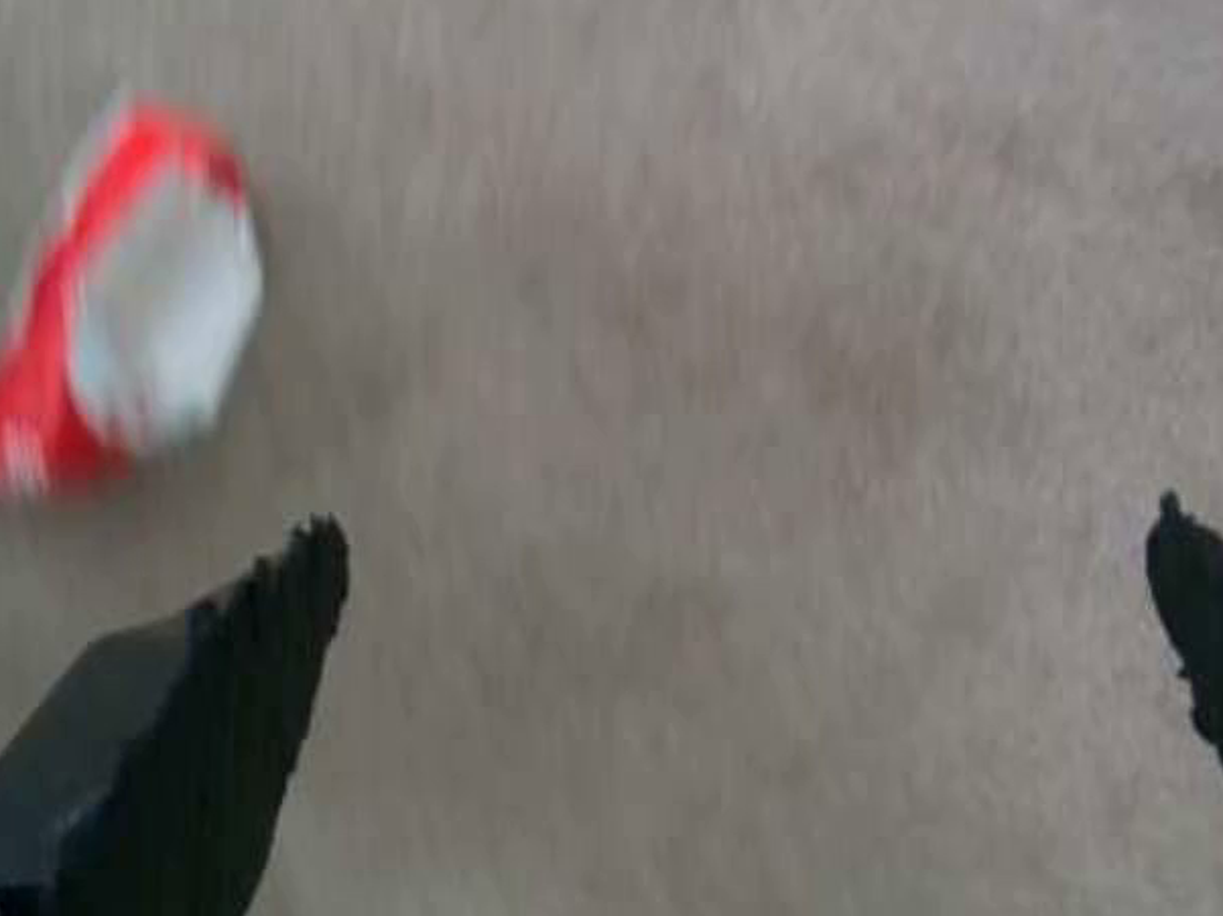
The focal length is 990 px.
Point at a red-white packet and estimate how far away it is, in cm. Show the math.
Pixel: (104, 309)
Edges: (25, 282), (232, 377)
Size in the image = √((232 - 25)² + (377 - 282)²) = 228 px
Physical size ≈ 10.4 cm
Distance from the camera = focal length · physical size / size in the image = 990 · 10.4 / 228 = 45.2 cm
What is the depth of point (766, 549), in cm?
47.2
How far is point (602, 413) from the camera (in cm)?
48.8
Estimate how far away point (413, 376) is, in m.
0.486
